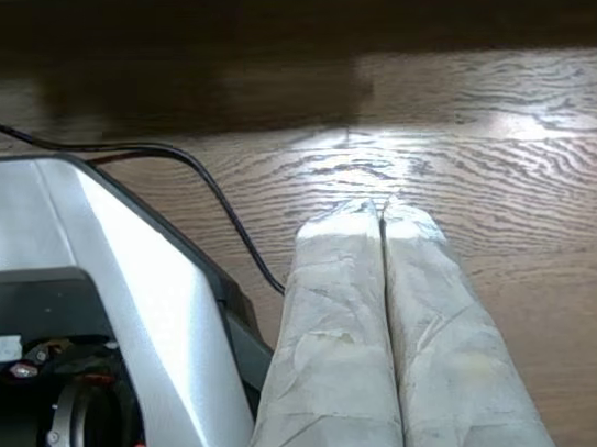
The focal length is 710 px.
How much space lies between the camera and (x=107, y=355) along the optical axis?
59.8cm

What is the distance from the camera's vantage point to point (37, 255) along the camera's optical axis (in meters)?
0.570

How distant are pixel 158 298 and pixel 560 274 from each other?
1.515ft

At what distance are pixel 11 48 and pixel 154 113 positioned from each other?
0.610 ft

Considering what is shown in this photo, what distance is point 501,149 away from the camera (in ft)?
2.605

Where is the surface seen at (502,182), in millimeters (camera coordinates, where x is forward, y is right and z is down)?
(793, 232, -45)

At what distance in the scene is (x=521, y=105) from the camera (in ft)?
2.606

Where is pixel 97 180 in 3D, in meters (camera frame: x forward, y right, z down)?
(0.572, -0.160, -0.033)

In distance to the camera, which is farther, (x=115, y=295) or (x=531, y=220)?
(x=531, y=220)

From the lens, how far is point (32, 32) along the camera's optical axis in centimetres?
83.8

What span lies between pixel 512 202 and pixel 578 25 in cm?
21.2

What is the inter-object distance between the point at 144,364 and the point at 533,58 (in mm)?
543

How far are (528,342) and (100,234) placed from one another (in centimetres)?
48.6

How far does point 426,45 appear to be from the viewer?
0.805 metres

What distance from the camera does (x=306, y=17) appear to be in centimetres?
81.6

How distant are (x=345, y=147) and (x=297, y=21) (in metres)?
0.155

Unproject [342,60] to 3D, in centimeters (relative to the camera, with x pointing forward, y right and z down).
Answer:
(81.1, 5.2, -18.3)

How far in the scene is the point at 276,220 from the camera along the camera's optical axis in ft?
2.656

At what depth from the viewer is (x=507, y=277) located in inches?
30.99

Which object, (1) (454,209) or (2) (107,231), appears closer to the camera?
(2) (107,231)
